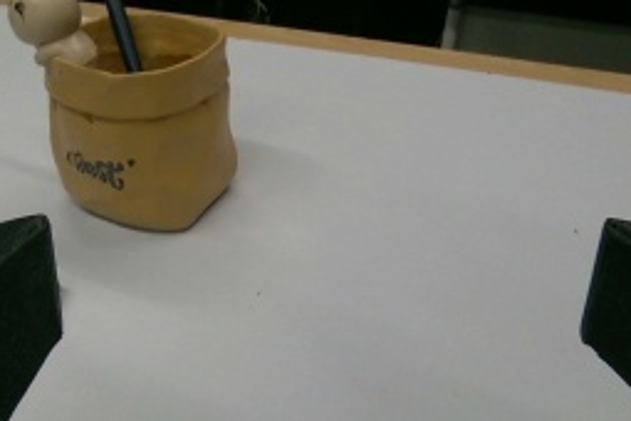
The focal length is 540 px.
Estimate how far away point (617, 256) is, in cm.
7.6
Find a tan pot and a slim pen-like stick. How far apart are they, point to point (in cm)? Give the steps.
Tan pot: at (139, 125), depth ≈ 20.9 cm
Slim pen-like stick: at (112, 1), depth ≈ 24.3 cm
Difference across the image ≈ 6.5 cm
Depth difference = 24.3 − 20.9 = 3.4 cm
Straight-line distance = √(difference across the image² + depth difference²) = √(6.5² + 3.4²) = 7.3 cm
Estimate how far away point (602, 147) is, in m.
0.297
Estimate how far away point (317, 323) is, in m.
0.200
